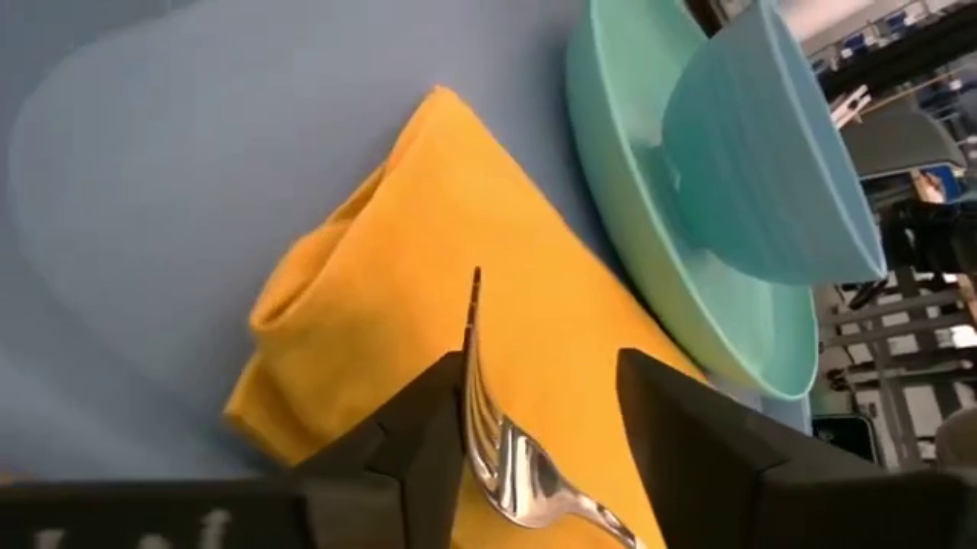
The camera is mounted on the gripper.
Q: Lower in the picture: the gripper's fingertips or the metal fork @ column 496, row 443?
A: The metal fork @ column 496, row 443.
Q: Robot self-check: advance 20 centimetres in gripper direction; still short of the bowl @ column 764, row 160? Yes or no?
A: No.
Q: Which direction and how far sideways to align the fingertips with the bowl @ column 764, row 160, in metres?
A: Right 0.098 metres.
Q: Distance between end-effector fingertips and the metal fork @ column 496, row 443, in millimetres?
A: 19 millimetres.
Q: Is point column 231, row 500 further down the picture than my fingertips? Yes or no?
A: Yes.
